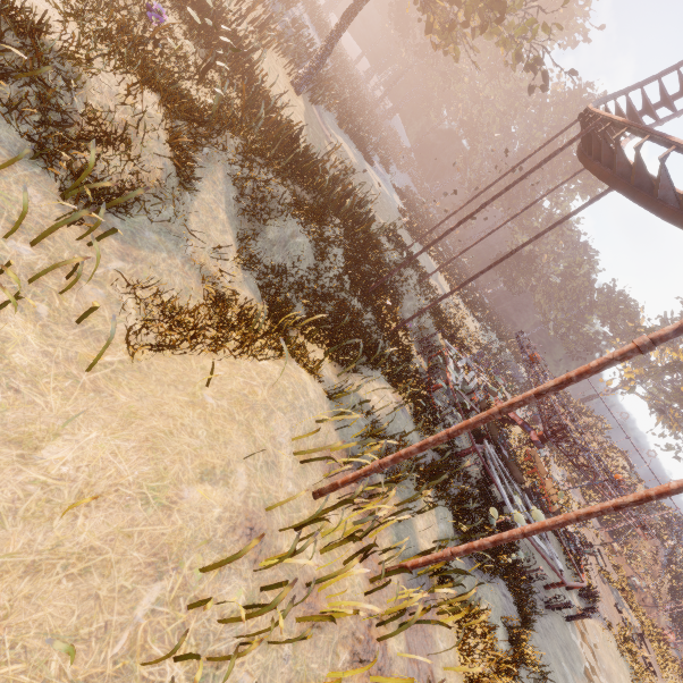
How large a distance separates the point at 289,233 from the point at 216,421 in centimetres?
689

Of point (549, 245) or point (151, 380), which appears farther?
point (549, 245)

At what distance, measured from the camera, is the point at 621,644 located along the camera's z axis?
57.0 feet

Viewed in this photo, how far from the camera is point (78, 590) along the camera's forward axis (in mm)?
3297

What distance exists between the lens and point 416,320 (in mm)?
19823

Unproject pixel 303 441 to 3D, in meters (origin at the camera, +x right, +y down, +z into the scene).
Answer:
(-0.75, 1.98, 7.09)

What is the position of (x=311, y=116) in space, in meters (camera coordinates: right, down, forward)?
(-1.82, -13.48, 22.01)

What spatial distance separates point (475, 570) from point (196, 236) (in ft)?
39.1

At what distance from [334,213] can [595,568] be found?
88.0ft

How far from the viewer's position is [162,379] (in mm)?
5717

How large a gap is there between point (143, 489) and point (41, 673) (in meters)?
1.61

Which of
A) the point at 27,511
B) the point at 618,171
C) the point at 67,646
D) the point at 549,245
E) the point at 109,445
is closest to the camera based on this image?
the point at 67,646

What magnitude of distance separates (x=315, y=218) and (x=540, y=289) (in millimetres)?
69396

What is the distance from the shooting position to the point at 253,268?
9953 mm

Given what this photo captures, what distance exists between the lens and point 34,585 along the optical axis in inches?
124

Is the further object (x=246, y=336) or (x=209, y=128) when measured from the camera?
(x=209, y=128)

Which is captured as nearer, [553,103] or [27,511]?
[27,511]

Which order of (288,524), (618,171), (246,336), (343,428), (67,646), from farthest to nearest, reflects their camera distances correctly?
(618,171)
(343,428)
(246,336)
(288,524)
(67,646)

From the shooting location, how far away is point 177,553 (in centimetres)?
395

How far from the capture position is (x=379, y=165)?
39.7 m

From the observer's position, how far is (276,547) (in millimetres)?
4997

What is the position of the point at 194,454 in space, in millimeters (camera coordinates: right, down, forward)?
(-1983, 1523, 4855)

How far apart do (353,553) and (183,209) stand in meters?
7.79
